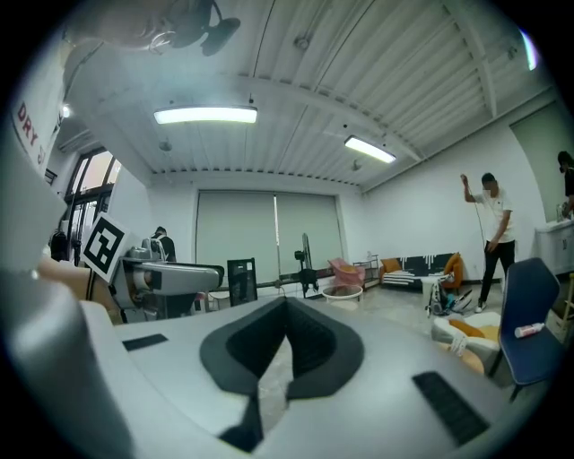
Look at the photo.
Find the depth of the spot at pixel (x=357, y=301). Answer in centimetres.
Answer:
It's roughly 235.9 cm from the lens.
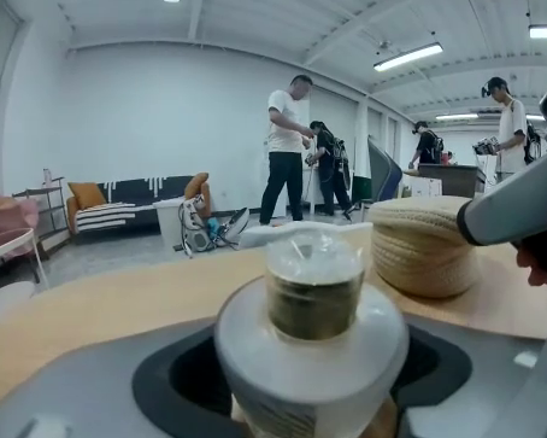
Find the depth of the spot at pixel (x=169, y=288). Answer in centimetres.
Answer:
It's roughly 20.4 cm from the lens.
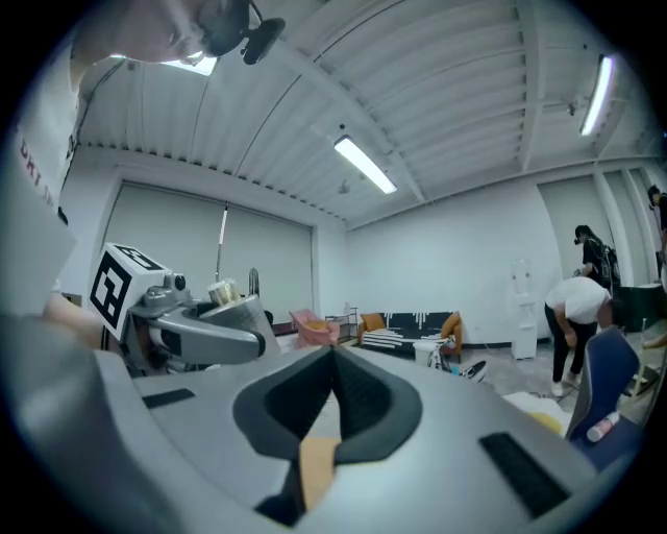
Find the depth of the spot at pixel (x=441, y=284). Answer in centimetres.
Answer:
It's roughly 253.4 cm from the lens.
